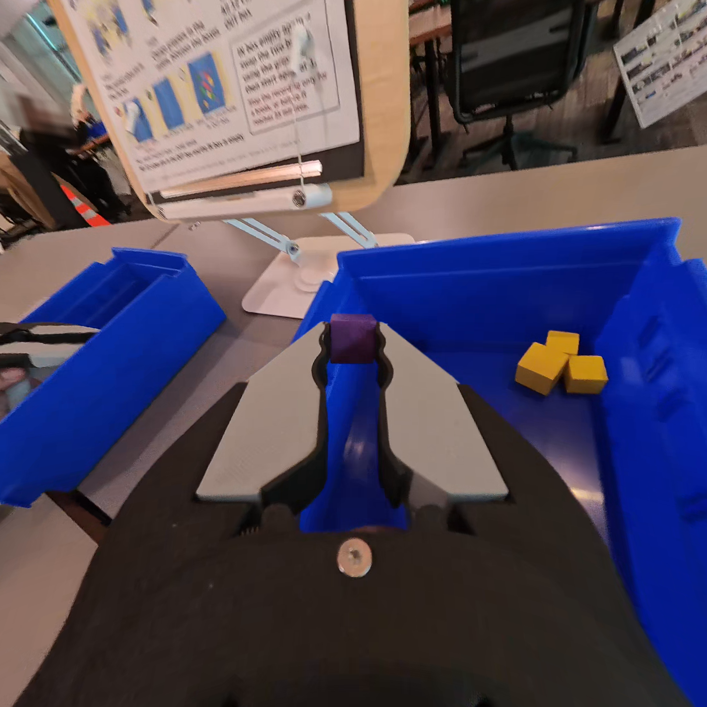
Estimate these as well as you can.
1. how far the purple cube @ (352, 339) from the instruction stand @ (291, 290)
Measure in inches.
I'd say 12.1 in.
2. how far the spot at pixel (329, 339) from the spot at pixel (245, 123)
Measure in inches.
I'd say 8.4 in.
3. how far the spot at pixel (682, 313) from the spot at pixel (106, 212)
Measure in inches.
I'd say 210.1 in.
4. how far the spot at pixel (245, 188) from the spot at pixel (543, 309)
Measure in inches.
I'd say 10.5 in.
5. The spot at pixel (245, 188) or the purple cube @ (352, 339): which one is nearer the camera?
Closer: the purple cube @ (352, 339)
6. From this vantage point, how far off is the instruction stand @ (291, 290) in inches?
Maybe 16.4 in.
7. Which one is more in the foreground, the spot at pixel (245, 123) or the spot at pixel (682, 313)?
Looks like the spot at pixel (682, 313).
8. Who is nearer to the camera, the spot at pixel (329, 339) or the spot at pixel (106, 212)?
The closer one is the spot at pixel (329, 339).
